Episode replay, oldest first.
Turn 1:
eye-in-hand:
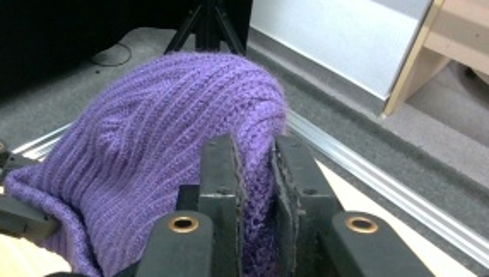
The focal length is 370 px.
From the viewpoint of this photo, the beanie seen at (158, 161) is 0.14 m away.
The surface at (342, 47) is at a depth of 1.49 m.
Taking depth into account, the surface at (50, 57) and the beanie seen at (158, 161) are 1.47 m apart.
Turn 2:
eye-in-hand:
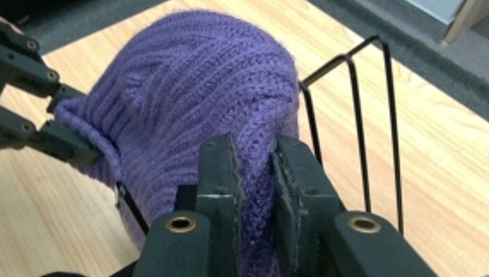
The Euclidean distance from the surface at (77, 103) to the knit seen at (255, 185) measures 0.15 m.
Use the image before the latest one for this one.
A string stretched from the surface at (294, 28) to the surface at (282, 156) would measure 1.60 m.
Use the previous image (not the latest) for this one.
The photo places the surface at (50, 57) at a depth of 1.38 m.
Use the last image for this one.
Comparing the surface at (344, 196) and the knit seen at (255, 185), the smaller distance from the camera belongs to the knit seen at (255, 185).
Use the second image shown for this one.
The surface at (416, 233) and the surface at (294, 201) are 0.29 m apart.
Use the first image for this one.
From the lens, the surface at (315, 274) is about 0.08 m away.
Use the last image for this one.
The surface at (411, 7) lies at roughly 1.38 m from the camera.
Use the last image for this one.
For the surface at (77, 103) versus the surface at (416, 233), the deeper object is the surface at (416, 233).
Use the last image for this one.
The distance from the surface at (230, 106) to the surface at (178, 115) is 0.03 m.
